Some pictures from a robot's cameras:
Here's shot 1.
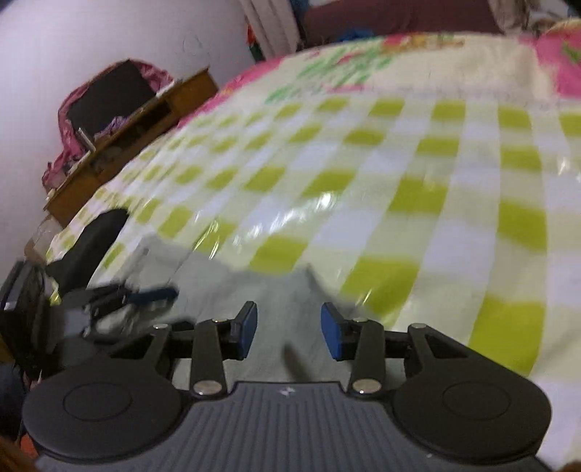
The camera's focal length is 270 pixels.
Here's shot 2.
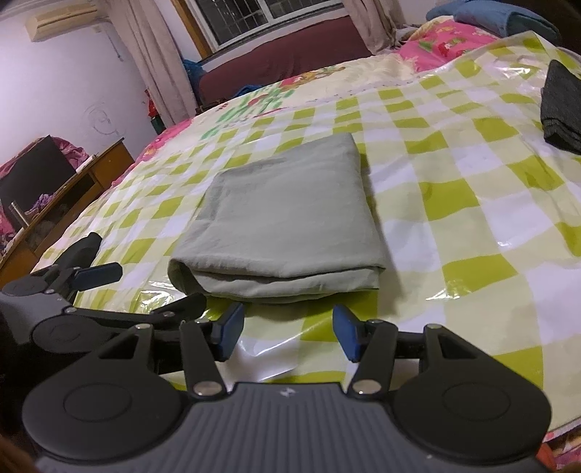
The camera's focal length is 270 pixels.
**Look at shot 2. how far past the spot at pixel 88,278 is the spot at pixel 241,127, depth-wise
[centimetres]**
52.0

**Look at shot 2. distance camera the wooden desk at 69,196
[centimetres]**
128.1

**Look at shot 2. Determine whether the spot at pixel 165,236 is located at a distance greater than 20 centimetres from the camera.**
yes

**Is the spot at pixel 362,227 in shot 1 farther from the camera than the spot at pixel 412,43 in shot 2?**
no

